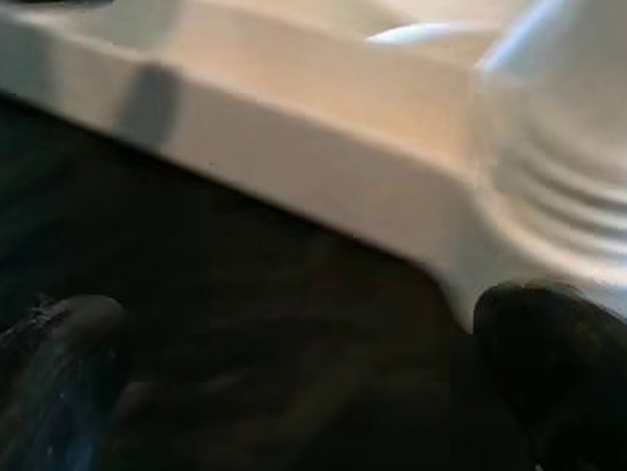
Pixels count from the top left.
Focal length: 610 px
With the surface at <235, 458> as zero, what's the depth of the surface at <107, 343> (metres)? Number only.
-0.046
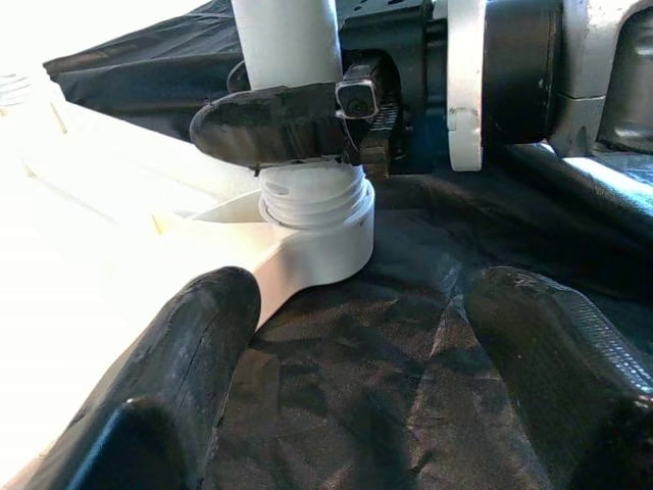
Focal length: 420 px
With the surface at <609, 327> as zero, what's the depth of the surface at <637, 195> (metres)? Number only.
0.130
